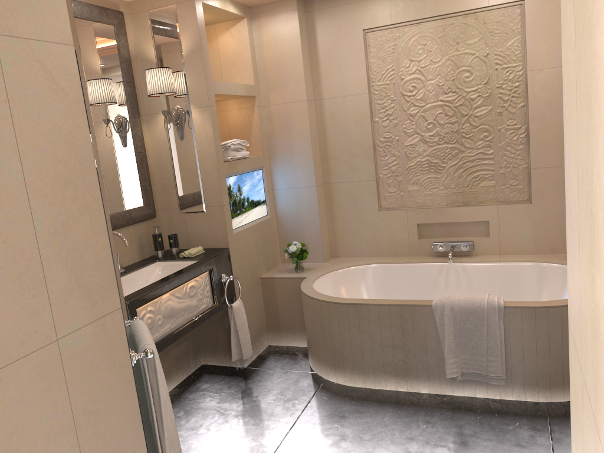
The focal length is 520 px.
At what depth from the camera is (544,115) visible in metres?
3.44

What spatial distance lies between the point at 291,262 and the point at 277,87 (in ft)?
4.30

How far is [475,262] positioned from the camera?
365cm

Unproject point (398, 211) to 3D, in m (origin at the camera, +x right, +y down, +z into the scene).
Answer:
(0.72, -0.11, 3.93)

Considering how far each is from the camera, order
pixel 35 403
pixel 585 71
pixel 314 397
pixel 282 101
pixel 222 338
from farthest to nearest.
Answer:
pixel 282 101 > pixel 222 338 > pixel 314 397 > pixel 35 403 > pixel 585 71

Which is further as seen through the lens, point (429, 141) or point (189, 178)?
point (429, 141)

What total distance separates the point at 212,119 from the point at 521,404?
2442mm

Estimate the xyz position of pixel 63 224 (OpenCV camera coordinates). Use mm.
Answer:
(-526, -5, 1157)

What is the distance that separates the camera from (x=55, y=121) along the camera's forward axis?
115 centimetres

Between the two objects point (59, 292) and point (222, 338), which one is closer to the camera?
point (59, 292)

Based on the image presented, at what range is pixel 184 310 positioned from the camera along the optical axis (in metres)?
2.94

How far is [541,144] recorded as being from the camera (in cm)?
348

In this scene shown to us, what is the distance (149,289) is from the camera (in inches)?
104

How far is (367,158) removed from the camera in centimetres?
393

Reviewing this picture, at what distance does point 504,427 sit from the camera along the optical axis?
259 centimetres

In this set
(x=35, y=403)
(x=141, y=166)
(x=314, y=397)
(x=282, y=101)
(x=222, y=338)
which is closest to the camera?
(x=35, y=403)

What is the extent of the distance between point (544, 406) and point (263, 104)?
108 inches

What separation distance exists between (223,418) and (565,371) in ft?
6.14

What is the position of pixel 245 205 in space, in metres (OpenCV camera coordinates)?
(-0.41, -0.15, 3.73)

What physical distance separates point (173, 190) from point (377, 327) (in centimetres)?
163

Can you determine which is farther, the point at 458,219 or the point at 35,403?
the point at 458,219

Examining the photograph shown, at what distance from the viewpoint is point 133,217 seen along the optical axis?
3.28 m

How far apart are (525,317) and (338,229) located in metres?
1.72
